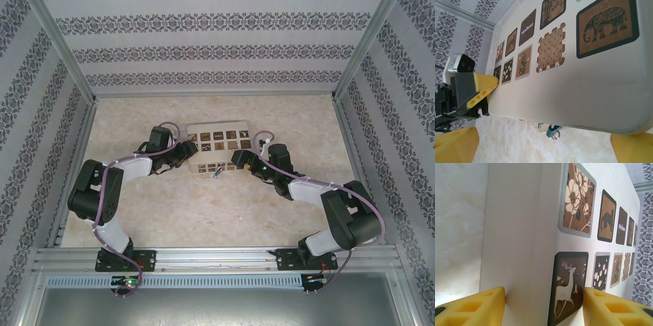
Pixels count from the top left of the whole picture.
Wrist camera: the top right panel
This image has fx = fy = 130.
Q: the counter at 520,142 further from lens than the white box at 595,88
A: Yep
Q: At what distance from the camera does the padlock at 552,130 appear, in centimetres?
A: Around 19.9 centimetres.
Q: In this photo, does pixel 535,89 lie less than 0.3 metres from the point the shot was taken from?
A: Yep
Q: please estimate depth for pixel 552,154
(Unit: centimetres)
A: Depth: 21.1 centimetres.
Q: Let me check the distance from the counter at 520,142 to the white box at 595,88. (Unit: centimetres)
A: 26.0 centimetres or so.
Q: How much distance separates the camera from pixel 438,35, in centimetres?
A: About 62.9 centimetres.
